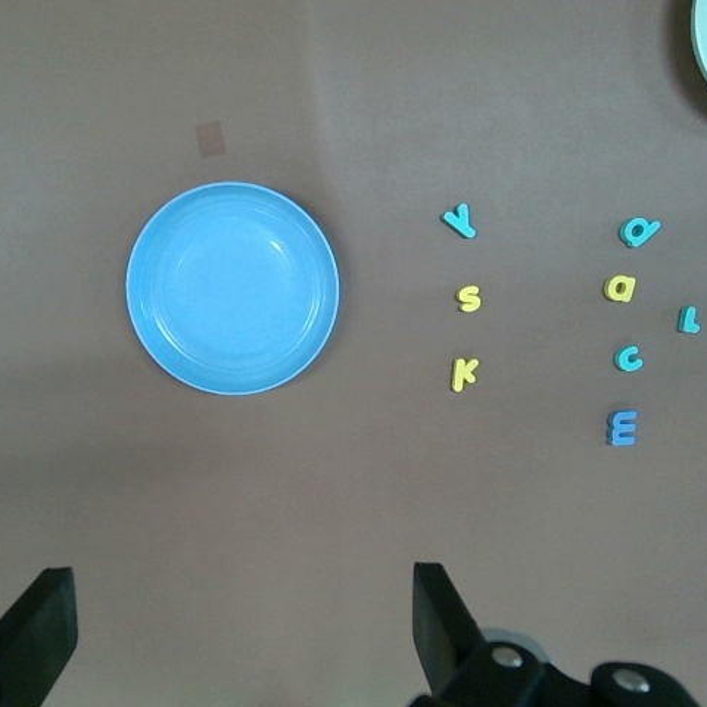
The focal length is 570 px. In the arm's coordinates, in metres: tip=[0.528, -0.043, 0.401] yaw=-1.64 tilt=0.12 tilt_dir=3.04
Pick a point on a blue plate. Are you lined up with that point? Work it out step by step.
Blue plate: pixel (230, 265)
Where the gripper would land: (274, 336)
Gap right in the picture ≈ -0.040 m
Gap up in the picture ≈ 0.069 m
Picture right, in the arm's axes = (cos(yaw), sin(yaw)) = (cos(-1.64), sin(-1.64)) = (-0.069, -0.998)
Picture up, in the arm's axes = (-sin(yaw), cos(yaw)) = (0.998, -0.069)
Move = gap right × picture right + gap up × picture up = -0.040 × (-0.069, -0.998) + 0.069 × (0.998, -0.069) = (0.072, 0.035) m
Target = tip + move = (0.528, -0.043) + (0.072, 0.035) = (0.600, -0.008) m
Length of the move = √(0.072² + 0.035²) = 0.080 m
Lined up (within 0.02 m)? 0.080 ≥ 0.02, so no
